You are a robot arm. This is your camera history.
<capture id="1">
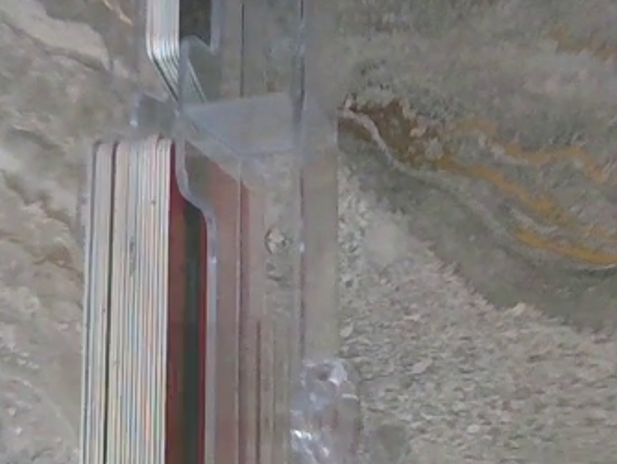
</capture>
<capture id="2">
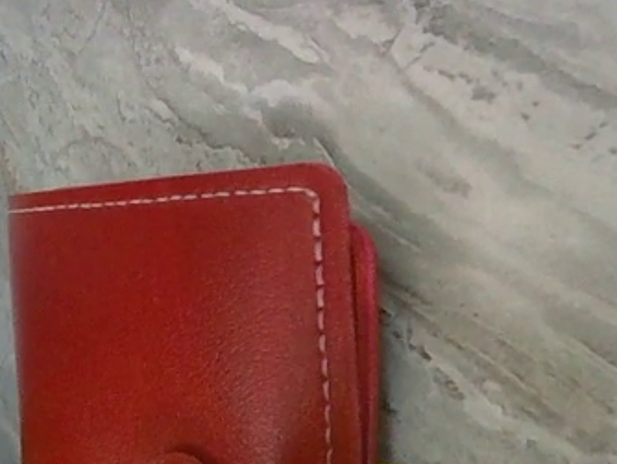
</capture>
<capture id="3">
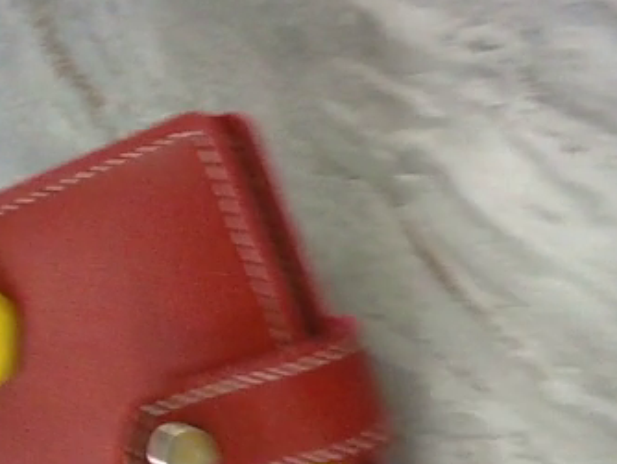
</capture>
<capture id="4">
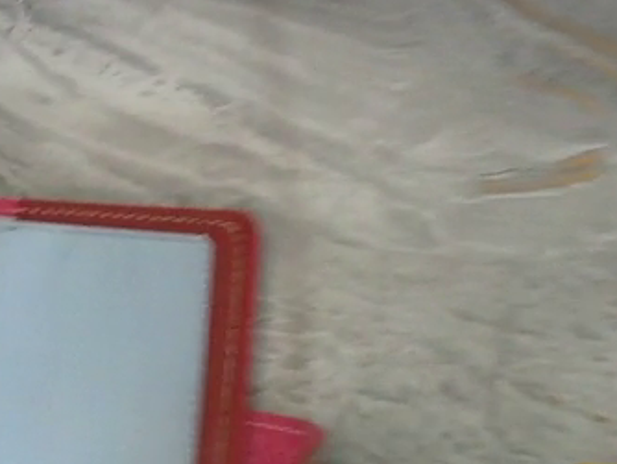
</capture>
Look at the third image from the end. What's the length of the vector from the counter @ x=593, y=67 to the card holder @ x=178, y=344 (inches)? 2.7 inches
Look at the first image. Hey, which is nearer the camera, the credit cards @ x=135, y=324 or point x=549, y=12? the credit cards @ x=135, y=324
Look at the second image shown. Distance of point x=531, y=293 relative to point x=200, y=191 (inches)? 1.9 inches
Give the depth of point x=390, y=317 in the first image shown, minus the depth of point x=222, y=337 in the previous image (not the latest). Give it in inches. 3.2 inches
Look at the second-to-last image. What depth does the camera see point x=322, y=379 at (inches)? 4.4 inches
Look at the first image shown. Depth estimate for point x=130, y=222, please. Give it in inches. 4.6 inches
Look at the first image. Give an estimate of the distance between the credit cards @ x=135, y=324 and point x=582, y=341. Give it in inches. 4.6 inches
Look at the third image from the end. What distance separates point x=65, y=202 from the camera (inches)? 4.8 inches
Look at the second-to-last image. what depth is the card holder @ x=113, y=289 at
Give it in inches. 4.7 inches
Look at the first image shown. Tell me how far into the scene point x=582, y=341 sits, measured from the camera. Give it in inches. 7.1 inches
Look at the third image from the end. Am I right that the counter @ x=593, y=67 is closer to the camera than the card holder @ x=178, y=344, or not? yes
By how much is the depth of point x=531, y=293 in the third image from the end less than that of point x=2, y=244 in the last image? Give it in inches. 3.2 inches
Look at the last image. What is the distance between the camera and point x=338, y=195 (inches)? 6.0 inches
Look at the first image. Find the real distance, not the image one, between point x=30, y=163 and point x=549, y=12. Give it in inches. 6.9 inches
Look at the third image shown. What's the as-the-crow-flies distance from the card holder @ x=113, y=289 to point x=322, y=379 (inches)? 1.5 inches
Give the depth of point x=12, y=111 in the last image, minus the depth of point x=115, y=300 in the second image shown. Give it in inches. 2.4 inches
